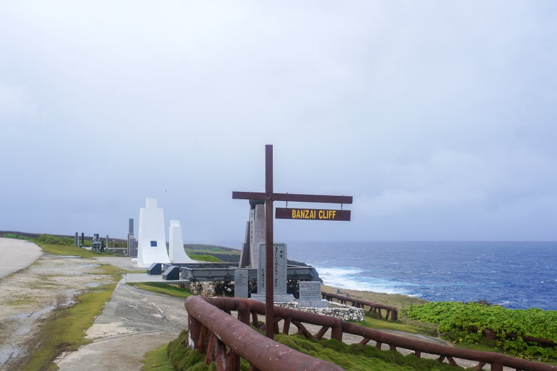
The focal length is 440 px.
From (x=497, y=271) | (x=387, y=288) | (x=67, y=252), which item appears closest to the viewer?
(x=67, y=252)

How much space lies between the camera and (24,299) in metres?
11.4

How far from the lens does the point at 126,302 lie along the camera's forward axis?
12.0 meters

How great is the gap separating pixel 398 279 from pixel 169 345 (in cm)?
6464

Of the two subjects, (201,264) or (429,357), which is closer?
(429,357)

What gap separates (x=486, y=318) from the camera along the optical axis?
1205 centimetres

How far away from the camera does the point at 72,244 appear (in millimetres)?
43031

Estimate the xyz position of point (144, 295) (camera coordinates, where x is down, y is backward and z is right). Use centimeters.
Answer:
(357, -1416, -436)

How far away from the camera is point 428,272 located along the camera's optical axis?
78562 mm

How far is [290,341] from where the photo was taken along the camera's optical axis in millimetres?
5621

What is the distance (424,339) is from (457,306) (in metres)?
3.07

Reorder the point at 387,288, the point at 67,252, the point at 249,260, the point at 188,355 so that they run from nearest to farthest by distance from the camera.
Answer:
the point at 188,355 < the point at 249,260 < the point at 67,252 < the point at 387,288

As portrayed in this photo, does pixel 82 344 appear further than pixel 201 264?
No

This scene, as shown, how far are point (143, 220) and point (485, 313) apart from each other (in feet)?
70.4

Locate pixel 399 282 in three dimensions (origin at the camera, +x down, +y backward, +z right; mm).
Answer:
(13789, -61781, 17226)

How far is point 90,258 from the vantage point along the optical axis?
94.5 feet

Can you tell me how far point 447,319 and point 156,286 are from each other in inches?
417

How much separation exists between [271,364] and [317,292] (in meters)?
13.1

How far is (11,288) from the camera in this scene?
42.8ft

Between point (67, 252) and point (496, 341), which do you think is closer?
point (496, 341)

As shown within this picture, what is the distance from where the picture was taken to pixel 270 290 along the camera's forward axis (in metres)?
5.79

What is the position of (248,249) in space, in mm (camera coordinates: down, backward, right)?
(3032, -20531, -1401)

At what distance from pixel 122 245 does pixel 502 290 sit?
147 ft
